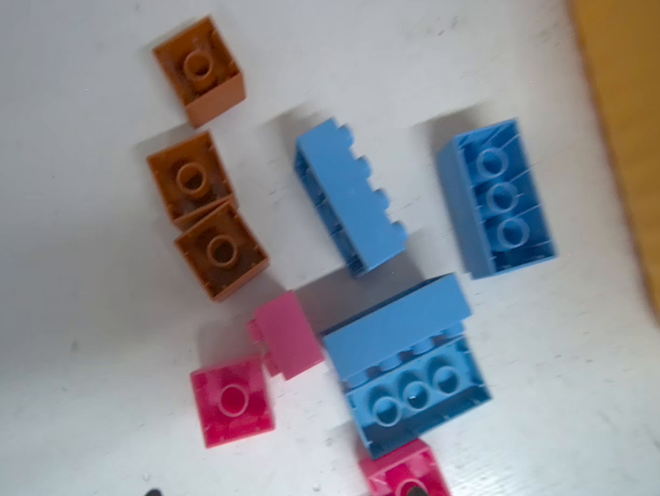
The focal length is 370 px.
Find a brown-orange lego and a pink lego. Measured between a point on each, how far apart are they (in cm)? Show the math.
Brown-orange lego: at (204, 74), depth ≈ 18.1 cm
Pink lego: at (280, 326), depth ≈ 15.5 cm
Offset in the image plane ≈ 12.1 cm
Depth offset = 18.1 - 15.5 = 2.6 cm
Total distance = √(offset in the image plane² + depth offset²) = √(12.1² + 2.6²) = 12.4 cm
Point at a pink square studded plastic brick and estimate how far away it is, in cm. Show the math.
Position in the image: (229, 388)
Edges: (198, 409), (267, 394)
Size in pixels = √((267 - 198)² + (409 - 394)²) = 71 px
Actual size ≈ 3.1 cm
Distance from the camera = focal length · actual size / size in pixels = 370 · 3.1 / 71 = 16.2 cm
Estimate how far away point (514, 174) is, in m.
0.17
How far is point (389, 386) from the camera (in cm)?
17.8
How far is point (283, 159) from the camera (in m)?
0.19
